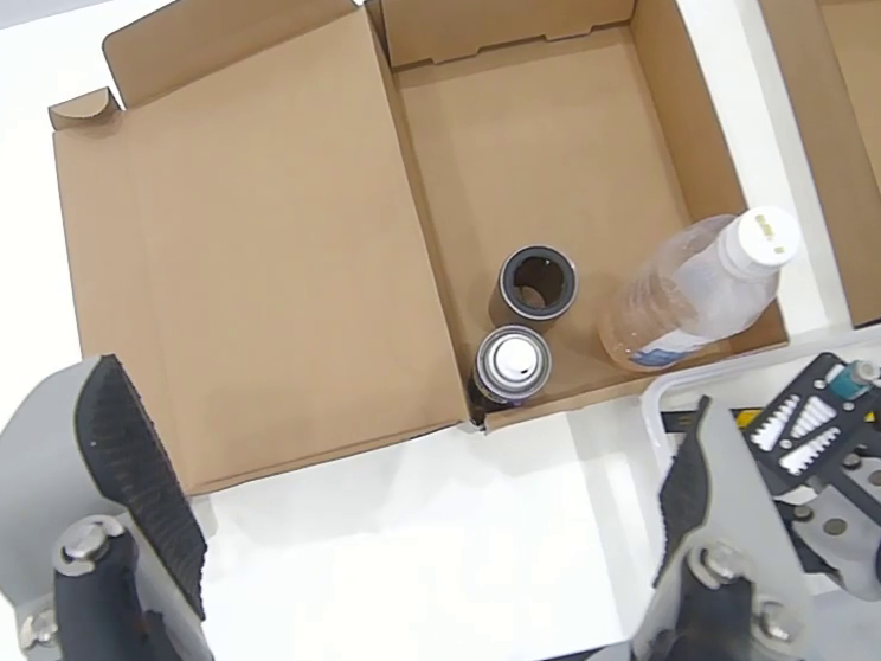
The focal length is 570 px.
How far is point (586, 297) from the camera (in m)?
0.436
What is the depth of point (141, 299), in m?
0.419
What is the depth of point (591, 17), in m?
0.447
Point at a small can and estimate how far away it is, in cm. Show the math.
Position in the image: (514, 360)
Edges: (510, 325), (510, 406)
Size in pixels = 406 - 325 = 81 px
Physical size ~ 4.8 cm
Distance from the camera = focal length * physical size / size in pixels = 570 * 4.8 / 81 = 33.8 cm
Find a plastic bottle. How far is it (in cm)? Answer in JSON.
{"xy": [714, 277], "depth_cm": 27.8}
